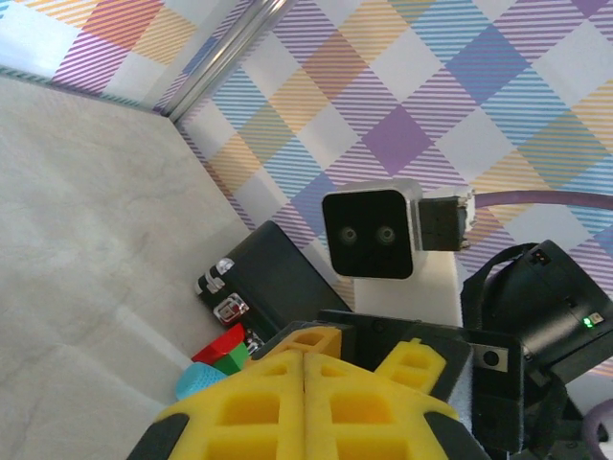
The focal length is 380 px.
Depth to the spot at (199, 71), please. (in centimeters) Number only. 72.5
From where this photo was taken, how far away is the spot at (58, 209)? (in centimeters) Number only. 39.0
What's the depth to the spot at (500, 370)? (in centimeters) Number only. 14.7
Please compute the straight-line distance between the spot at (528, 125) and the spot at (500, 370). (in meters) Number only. 0.558
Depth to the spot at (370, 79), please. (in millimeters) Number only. 654
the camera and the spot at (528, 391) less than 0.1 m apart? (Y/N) N
